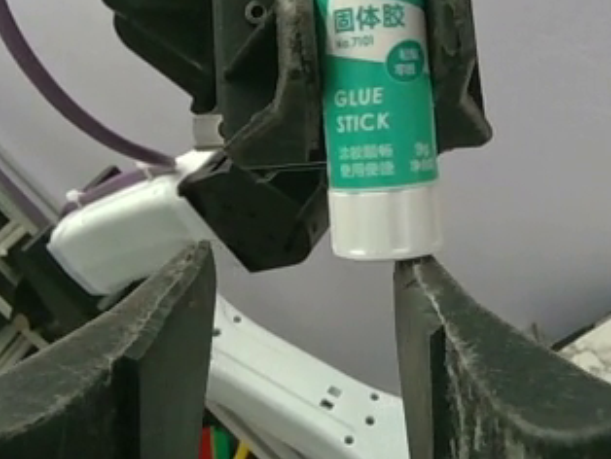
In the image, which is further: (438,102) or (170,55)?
(170,55)

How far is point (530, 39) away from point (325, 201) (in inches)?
16.22

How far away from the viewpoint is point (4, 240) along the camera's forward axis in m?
2.730

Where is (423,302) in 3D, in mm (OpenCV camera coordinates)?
(17, 10, 109)

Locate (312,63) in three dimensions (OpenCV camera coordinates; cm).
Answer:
(0.1, -2.7, 12.4)

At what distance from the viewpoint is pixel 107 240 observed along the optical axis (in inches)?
18.11

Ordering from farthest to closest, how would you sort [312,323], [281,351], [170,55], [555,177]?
[312,323] → [555,177] → [281,351] → [170,55]

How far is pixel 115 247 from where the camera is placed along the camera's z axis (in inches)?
18.23

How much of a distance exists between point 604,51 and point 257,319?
0.436 m

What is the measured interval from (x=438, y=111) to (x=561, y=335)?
0.684 m

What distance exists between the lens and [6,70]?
71.3 centimetres

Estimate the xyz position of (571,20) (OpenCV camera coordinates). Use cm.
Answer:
(23.4, -18.4, 64.9)

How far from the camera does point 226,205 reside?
1.144ft

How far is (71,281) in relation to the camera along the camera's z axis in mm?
501

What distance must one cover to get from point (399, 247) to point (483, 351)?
0.037 meters

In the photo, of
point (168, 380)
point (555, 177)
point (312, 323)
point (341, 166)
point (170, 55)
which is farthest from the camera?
point (312, 323)

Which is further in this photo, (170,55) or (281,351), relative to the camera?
(281,351)

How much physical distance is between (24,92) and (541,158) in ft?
1.613

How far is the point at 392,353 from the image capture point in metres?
0.815

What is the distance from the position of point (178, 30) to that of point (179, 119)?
0.430 metres

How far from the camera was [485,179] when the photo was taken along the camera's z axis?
722 mm

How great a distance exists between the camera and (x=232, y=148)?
18.5 centimetres
